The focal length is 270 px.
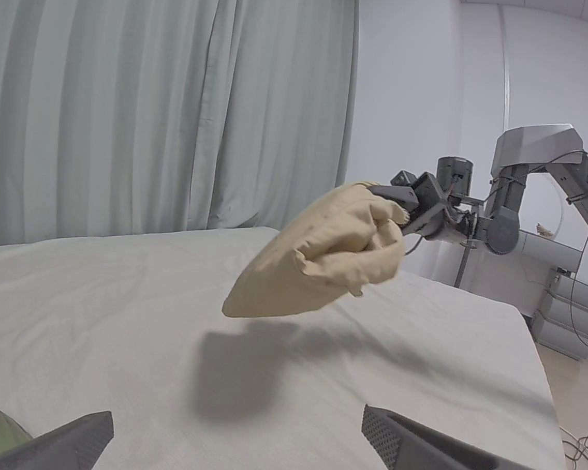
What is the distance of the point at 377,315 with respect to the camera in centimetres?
61.3

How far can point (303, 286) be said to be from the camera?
8.40 inches

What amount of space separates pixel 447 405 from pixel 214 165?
1.306 metres

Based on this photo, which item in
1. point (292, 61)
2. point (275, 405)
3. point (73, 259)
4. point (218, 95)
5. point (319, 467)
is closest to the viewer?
point (319, 467)

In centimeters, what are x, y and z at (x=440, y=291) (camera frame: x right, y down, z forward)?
(56.2, 19.3, 97.2)

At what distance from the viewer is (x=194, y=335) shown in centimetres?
39.5

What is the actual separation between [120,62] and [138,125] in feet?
0.926

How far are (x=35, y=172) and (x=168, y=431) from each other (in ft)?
3.393

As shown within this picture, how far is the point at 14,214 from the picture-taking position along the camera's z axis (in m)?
0.648

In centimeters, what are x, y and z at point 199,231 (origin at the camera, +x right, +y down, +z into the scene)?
(-47.1, -2.4, 129.8)

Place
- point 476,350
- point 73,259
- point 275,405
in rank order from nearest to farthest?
point 275,405, point 476,350, point 73,259

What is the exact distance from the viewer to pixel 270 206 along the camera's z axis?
5.834 ft

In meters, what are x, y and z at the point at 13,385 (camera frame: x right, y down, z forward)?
(-0.323, 0.168, 0.171)

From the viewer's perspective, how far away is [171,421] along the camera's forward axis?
8.71 inches

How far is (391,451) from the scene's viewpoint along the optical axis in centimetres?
7.3

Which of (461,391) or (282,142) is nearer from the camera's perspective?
(461,391)

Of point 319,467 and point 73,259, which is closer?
point 319,467

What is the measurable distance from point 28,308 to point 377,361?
0.640 m

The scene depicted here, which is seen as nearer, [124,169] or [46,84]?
[46,84]

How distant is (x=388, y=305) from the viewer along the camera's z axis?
0.697 m

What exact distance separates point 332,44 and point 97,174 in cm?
189.6

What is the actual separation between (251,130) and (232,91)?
23.5 centimetres

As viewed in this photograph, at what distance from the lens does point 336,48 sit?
1.934 m
